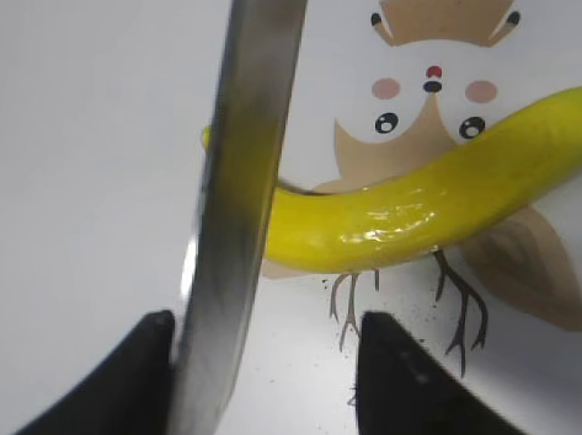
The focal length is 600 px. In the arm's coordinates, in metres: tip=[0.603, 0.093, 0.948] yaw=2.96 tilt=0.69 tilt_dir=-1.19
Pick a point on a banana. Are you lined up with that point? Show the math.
Banana: at (384, 224)
Going straight down, the gripper lands at: (412, 341)
Offset right in the picture ≈ -0.003 m
Offset up in the picture ≈ 0.047 m
Picture right, in the arm's axes = (cos(yaw), sin(yaw)) = (cos(2.96), sin(2.96)) = (-0.984, 0.181)
Picture up, in the arm's axes = (-sin(yaw), cos(yaw)) = (-0.181, -0.984)
Move = offset right × picture right + offset up × picture up = -0.003 × (-0.984, 0.181) + 0.047 × (-0.181, -0.984) = (-0.006, -0.047) m
Target = tip + move = (0.603, 0.093) + (-0.006, -0.047) = (0.597, 0.046) m
Distance to move = √((-0.006)² + (-0.047)²) = 0.047 m
Lined up (within 0.02 m)? 0.047 ≥ 0.02, so no
